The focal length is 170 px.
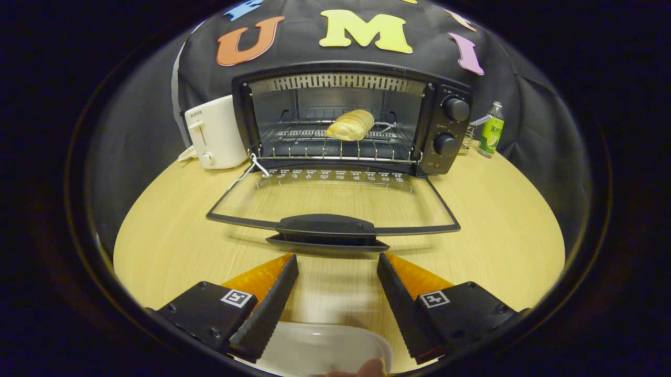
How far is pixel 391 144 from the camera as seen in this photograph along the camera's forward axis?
0.865 ft

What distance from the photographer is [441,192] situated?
23.7 cm

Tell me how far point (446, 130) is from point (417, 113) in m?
0.05

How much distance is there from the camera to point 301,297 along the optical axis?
0.11 meters

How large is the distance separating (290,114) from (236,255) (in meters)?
0.34

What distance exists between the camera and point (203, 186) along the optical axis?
241mm

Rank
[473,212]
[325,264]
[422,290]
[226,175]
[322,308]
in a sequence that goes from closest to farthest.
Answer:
[422,290] < [322,308] < [325,264] < [473,212] < [226,175]

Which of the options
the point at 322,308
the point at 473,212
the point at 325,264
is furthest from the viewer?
the point at 473,212

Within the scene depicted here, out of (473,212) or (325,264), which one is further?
(473,212)

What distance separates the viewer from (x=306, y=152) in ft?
0.79

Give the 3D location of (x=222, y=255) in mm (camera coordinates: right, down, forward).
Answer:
(-131, 82, 140)

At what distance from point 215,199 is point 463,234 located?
361 mm

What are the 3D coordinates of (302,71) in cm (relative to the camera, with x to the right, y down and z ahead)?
(-4.6, -16.4, 14.7)

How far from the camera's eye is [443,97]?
153mm

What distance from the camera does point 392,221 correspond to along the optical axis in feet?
0.62

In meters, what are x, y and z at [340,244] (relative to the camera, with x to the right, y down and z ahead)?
(0.000, 0.050, 0.131)

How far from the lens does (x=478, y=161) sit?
339 millimetres

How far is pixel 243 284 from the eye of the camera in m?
0.08

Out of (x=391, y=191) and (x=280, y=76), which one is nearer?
(x=280, y=76)

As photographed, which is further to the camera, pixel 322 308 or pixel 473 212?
pixel 473 212

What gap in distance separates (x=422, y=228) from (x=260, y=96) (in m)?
0.28

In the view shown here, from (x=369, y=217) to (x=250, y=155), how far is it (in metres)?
0.20

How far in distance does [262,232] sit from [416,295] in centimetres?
16.8
